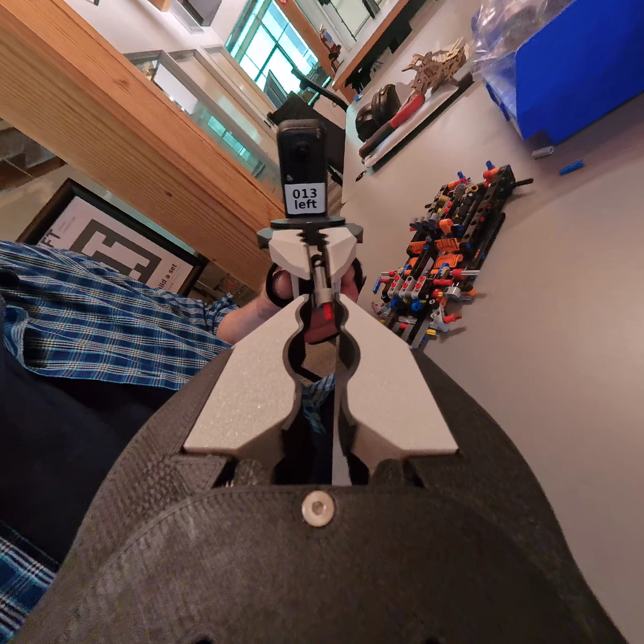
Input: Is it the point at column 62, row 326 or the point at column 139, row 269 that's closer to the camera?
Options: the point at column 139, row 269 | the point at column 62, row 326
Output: the point at column 62, row 326
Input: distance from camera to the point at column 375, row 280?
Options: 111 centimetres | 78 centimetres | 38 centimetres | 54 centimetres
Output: 38 centimetres
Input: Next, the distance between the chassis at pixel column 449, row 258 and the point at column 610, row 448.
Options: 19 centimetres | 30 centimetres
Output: 19 centimetres
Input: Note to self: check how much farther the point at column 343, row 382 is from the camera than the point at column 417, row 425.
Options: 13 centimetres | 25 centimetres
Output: 25 centimetres
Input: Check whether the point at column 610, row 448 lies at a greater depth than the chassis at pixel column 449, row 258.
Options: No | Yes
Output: No
